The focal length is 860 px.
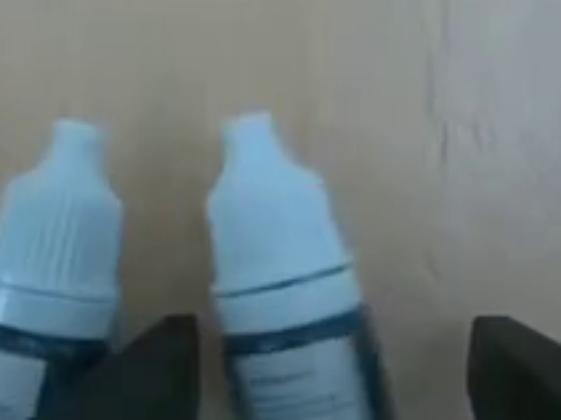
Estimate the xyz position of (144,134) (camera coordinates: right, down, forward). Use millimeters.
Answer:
(-18, -10, 115)

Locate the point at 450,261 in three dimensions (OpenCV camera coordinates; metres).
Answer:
(0.023, 0.007, 0.117)

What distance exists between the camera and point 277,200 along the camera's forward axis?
99 mm

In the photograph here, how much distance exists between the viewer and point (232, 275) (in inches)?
3.90

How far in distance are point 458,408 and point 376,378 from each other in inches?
0.80

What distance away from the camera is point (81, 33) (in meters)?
0.12

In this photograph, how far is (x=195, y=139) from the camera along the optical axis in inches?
4.54

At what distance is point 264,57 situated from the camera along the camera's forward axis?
116mm

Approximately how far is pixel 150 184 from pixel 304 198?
1.00 inches

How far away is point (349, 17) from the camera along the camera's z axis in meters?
0.12

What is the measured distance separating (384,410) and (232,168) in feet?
0.11

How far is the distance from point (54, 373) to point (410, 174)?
52 millimetres

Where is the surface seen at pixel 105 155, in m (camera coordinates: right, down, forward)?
(-0.024, -0.007, 0.115)

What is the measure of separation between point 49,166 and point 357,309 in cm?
4.1

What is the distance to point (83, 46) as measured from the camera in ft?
0.38

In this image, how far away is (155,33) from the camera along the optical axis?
0.12 m

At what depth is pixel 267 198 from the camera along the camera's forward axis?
0.324 ft

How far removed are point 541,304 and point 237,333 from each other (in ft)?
0.14
